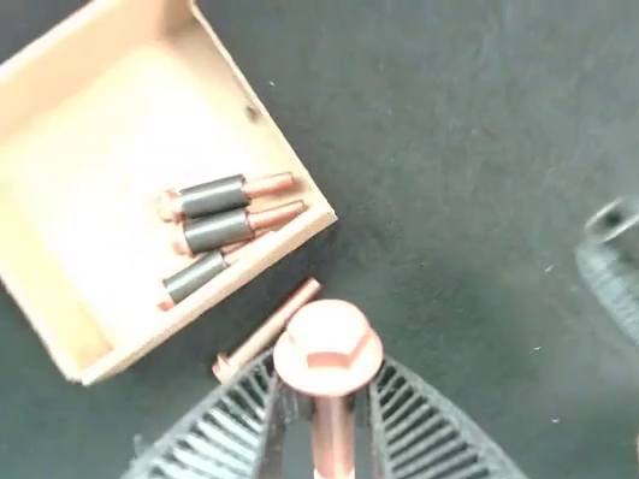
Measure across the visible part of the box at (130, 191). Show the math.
Actual span ≈ 16.4 cm
Opposite edges: (31, 43), (209, 308)
Apparent span = √((209 − 31)² + (308 − 43)²) = 319 px
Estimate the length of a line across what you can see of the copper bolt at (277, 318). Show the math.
Actual span ≈ 7.8 cm
Opposite edges: (214, 375), (318, 282)
Apparent span = √((318 − 214)² + (375 − 282)²) = 140 px
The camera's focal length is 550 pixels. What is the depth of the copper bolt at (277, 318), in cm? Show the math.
Depth = focal length × actual span / apparent span = 550 × 7.8 / 140 = 30.6 cm
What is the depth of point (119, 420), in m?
0.310
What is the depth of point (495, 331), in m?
0.302
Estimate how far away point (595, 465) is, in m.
0.294
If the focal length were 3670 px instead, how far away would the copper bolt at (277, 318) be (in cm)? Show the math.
Depth = focal length × actual span / apparent span = 3670 × 7.8 / 140 = 204.5 cm
